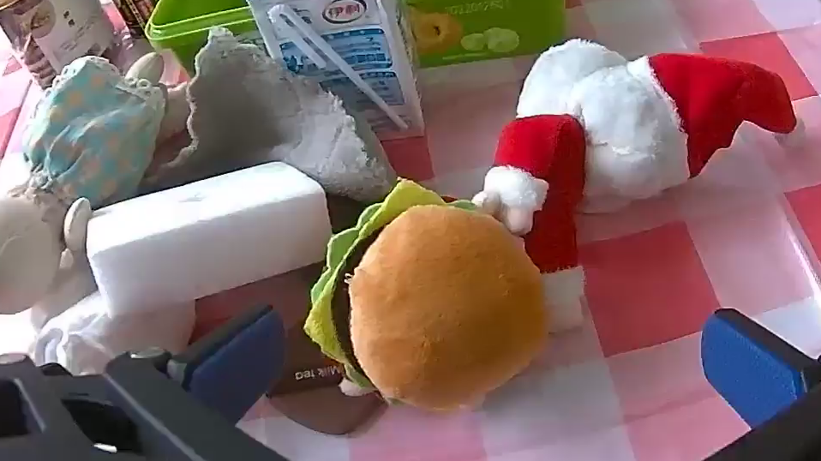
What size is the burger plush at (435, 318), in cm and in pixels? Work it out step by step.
True size ≈ 7.6 cm
Edges: (357, 223), (493, 389)
Size in the image = √((493 - 357)² + (389 - 223)²) = 215 px
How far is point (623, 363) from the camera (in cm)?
24.9
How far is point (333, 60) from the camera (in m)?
0.295
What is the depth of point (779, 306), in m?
0.254
